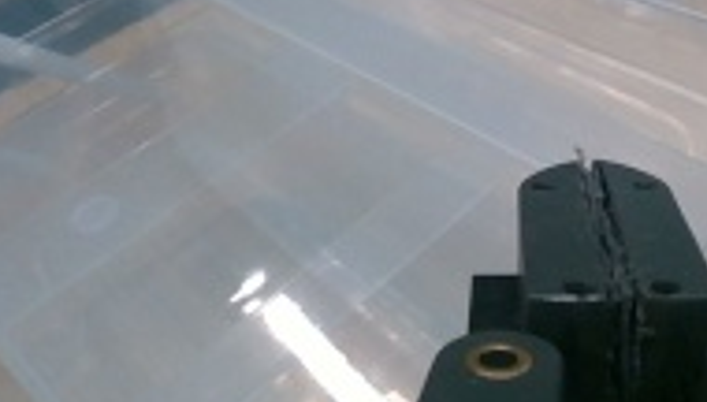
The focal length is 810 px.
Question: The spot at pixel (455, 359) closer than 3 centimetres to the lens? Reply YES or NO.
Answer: NO.

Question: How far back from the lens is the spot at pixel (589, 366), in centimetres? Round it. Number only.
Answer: 8

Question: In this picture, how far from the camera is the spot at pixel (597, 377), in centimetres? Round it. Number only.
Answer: 8

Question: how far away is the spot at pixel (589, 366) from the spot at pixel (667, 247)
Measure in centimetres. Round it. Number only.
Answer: 2

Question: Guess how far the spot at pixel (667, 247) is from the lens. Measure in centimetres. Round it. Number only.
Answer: 9

